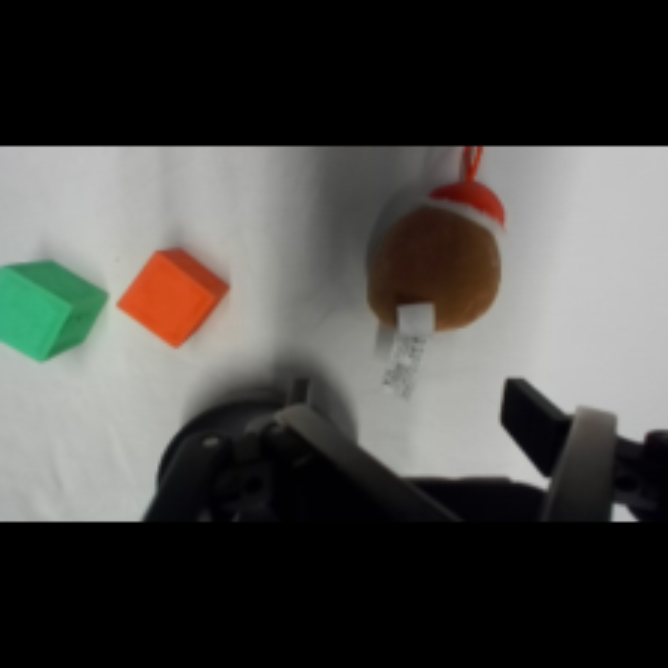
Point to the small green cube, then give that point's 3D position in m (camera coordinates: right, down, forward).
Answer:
(49, 308), at (-0.219, -0.023, 0.275)

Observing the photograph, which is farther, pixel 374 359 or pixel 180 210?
pixel 374 359

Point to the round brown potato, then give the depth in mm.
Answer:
(436, 269), 256 mm

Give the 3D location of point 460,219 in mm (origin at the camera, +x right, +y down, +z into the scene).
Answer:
(90, -86, 259)

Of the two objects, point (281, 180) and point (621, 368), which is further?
point (621, 368)

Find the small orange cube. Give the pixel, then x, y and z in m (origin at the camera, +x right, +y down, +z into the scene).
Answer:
[171, 296], at (-0.126, -0.032, 0.277)

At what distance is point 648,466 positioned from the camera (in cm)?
9.8

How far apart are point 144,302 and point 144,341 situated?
72 mm

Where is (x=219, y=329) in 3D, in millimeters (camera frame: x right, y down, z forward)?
(-108, -8, 336)

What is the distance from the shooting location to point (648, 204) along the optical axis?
0.327 m

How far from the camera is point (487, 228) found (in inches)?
10.46

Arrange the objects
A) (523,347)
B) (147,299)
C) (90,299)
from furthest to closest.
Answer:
1. (523,347)
2. (90,299)
3. (147,299)

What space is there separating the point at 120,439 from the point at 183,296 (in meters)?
0.184

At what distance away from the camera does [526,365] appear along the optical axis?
361 mm

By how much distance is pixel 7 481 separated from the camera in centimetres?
36.4

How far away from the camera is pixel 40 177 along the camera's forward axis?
11.69 inches

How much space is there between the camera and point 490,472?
392mm

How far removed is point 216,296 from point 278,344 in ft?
0.262

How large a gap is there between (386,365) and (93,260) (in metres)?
0.280

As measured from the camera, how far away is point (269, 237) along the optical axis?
12.48 inches
